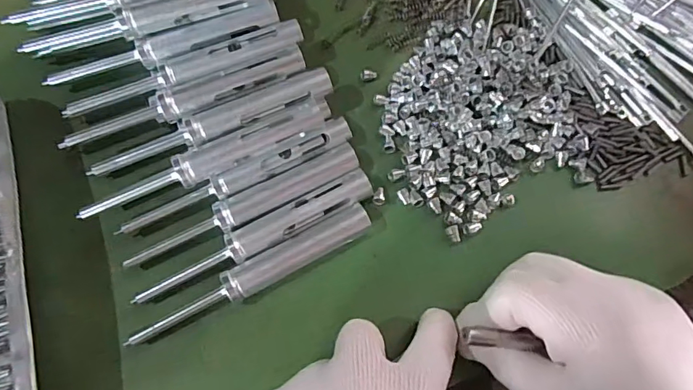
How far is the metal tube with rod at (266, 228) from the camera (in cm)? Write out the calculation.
Edge pixels: (130, 301), (368, 180)
Real span: about 15.2 cm
Span in the image = sqrt((368 - 130)^2 + (301 - 180)^2) = 267 px
Focal length: about 480 px
Distance from the camera = focal length * real span / span in the image = 480 * 15.2 / 267 = 27.3 cm
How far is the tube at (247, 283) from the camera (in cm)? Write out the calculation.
Edge pixels: (124, 346), (367, 214)
Real span: about 15.4 cm
Span in the image = sqrt((367 - 124)^2 + (346 - 214)^2) = 277 px
Distance from the camera = focal length * real span / span in the image = 480 * 15.4 / 277 = 26.7 cm
